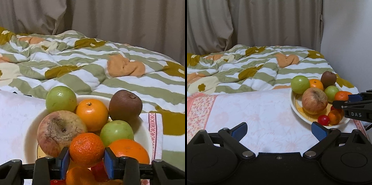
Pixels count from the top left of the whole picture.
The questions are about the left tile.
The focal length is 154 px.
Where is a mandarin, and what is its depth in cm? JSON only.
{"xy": [87, 149], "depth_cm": 13.1}
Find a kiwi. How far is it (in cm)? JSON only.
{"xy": [125, 105], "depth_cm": 22.9}
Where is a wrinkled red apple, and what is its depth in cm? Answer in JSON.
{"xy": [60, 131], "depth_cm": 19.8}
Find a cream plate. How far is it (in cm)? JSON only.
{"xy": [30, 136], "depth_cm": 23.6}
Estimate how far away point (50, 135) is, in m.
0.19
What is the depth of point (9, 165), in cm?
8.4
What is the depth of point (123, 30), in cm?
114.7
